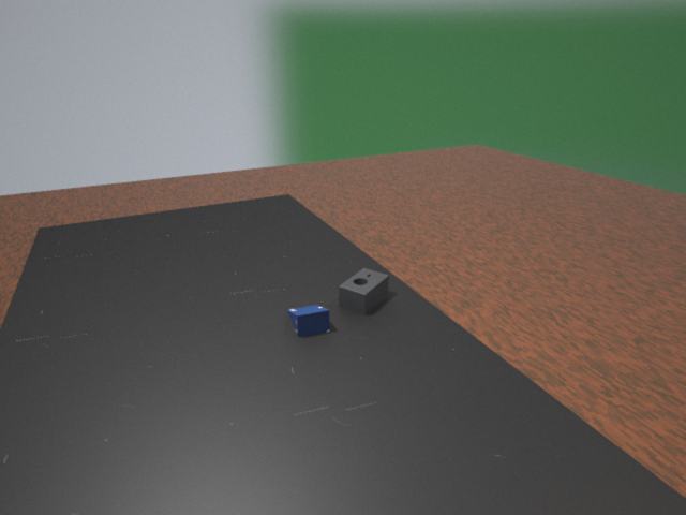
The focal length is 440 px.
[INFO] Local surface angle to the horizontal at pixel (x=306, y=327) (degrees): 90
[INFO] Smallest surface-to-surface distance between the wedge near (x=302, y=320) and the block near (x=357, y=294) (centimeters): 3
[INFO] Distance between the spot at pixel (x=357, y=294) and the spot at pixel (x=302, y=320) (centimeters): 9
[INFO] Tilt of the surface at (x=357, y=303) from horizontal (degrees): 90
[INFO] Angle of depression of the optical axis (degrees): 25
